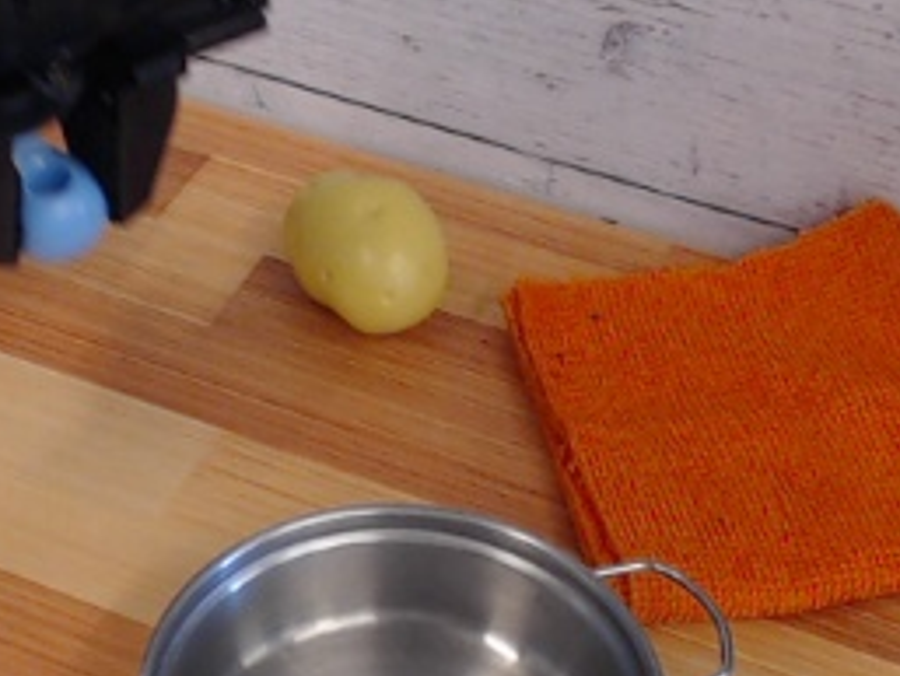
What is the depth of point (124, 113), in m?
0.438
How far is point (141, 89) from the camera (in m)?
0.430
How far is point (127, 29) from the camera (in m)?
0.428
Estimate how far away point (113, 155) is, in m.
0.456
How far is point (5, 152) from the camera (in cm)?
42.5
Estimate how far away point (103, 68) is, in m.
0.435
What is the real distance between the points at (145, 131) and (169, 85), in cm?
1.3
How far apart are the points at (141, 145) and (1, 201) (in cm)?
3.2
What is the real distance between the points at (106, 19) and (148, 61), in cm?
1.8
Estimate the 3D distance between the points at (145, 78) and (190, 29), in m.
0.017
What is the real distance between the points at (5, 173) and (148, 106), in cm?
3.3
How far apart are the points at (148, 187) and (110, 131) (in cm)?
1.7
